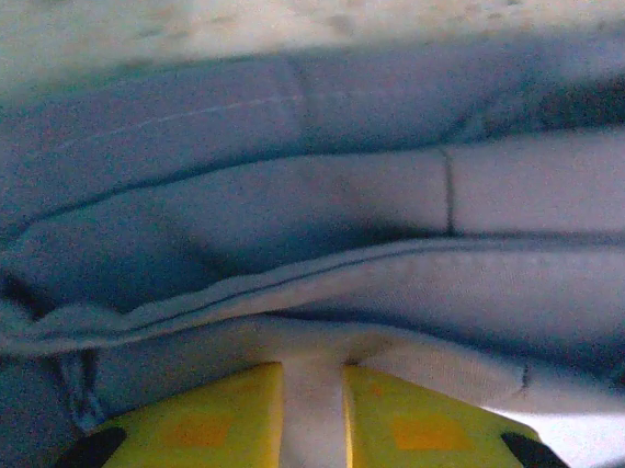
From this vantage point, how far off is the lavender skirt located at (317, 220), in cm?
8.3 cm.
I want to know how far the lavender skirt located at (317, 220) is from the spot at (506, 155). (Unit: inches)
I'd say 1.8 in.
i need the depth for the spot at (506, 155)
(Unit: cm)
The camera is 9.3 cm from the spot at (506, 155).
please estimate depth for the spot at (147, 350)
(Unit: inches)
Somewhere near 3.0 in.
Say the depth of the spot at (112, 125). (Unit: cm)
6.8 cm.
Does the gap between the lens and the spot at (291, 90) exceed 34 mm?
yes
